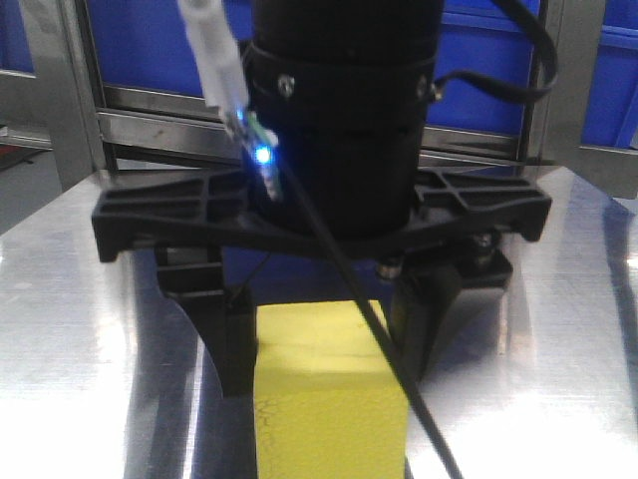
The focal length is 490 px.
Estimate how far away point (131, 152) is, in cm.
74.4
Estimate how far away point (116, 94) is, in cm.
68.0
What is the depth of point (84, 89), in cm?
62.9
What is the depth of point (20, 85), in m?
0.675
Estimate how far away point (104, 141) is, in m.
0.658
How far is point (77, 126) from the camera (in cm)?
63.8
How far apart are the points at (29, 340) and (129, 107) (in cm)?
44.8
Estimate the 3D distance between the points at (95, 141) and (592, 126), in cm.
70.4
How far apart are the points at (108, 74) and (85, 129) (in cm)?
11.4
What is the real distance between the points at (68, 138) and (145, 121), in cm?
10.0
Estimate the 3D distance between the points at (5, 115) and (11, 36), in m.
0.117
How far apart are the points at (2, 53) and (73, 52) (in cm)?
18.6
